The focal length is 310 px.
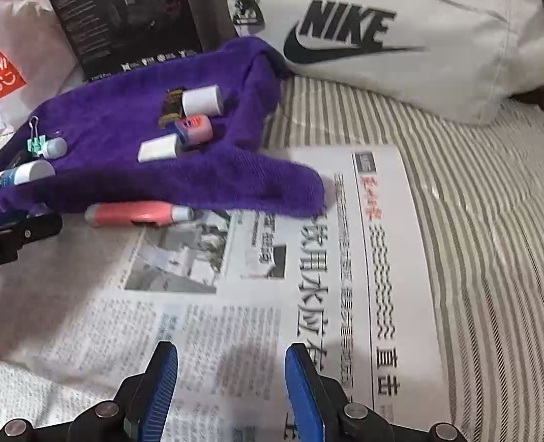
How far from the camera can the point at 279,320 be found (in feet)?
0.488

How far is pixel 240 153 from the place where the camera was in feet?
0.575

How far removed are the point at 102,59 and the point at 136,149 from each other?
0.281 meters

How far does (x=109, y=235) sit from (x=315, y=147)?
0.544 ft

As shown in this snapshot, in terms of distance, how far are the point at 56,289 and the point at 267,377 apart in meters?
0.158

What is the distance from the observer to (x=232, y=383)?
12.7 centimetres

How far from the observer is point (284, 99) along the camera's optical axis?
0.297 m

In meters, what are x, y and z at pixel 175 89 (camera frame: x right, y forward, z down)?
(-0.102, 0.318, -0.151)

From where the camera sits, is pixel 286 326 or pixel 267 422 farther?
pixel 286 326

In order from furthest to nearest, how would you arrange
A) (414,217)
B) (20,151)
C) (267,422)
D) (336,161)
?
(20,151) → (336,161) → (414,217) → (267,422)

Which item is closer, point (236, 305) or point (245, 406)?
point (245, 406)

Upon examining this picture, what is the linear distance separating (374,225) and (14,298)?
0.262 m

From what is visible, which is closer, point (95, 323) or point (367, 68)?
point (95, 323)

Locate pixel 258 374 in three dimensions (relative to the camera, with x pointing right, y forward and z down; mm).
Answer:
(-5, 130, 69)

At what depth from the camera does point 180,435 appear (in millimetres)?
110

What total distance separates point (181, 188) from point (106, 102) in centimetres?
25.8

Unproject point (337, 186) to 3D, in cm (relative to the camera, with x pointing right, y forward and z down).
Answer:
(4.3, 20.2, -2.3)

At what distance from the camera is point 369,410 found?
0.077m

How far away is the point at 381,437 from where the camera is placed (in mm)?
62

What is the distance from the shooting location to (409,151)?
22.8 cm

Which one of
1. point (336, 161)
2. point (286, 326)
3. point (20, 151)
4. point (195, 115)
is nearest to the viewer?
point (286, 326)

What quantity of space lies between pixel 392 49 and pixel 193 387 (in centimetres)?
29.6

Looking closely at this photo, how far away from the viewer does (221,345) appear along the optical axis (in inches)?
5.60
